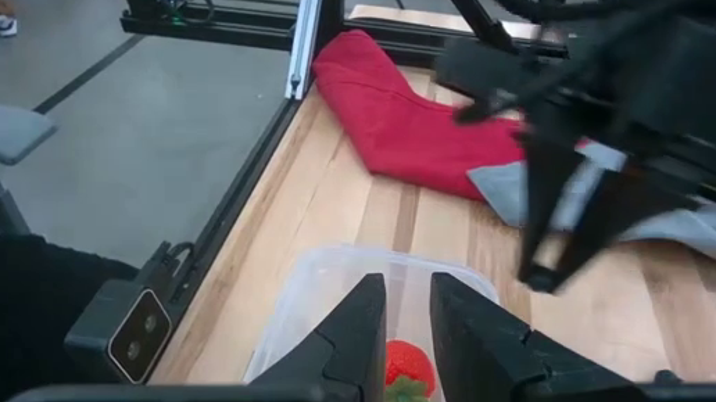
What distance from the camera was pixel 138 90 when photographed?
218.1cm

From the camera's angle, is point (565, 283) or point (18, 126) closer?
point (565, 283)

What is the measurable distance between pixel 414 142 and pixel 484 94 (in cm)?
23.5

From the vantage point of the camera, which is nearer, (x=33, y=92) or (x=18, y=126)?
(x=18, y=126)

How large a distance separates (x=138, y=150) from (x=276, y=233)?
1.711m

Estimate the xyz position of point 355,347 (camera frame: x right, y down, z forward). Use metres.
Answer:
(0.000, 0.022, 0.068)

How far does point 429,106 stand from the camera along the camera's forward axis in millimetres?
477

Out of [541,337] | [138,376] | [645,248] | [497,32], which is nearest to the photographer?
[541,337]

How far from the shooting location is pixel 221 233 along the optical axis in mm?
355

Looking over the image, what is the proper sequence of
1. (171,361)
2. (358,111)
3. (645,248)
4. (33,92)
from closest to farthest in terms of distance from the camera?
(171,361) < (645,248) < (358,111) < (33,92)

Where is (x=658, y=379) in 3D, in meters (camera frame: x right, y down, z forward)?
(0.187, 0.111, 0.272)

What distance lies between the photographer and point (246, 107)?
208.7cm

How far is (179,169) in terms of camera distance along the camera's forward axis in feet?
5.755

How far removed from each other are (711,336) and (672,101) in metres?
0.230

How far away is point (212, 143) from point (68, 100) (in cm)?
80.5

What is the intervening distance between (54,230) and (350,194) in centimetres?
151.3

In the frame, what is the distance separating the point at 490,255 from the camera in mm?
346

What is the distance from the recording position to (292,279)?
271mm

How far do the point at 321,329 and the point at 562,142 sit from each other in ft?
0.531

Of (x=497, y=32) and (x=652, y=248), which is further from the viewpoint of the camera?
(x=497, y=32)

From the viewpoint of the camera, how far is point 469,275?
273 millimetres

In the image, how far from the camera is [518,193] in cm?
37.7

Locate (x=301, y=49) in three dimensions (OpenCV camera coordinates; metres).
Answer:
(-0.062, -0.169, 0.506)
